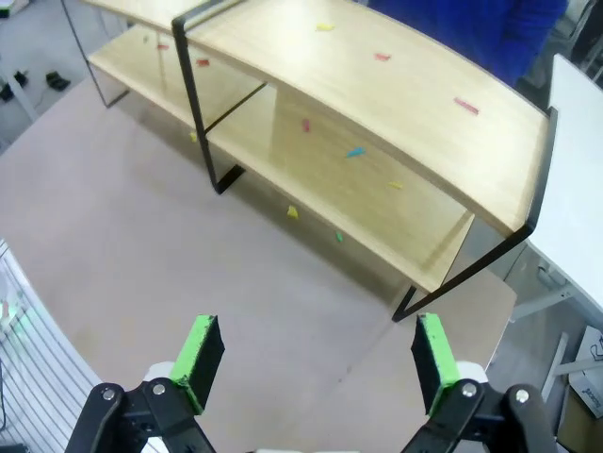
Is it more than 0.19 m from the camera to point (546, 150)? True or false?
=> True
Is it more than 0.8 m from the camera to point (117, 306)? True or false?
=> False
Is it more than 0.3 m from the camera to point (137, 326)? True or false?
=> True
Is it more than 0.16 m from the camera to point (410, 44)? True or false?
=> True
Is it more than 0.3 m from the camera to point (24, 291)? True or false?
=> True
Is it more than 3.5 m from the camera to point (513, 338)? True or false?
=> False
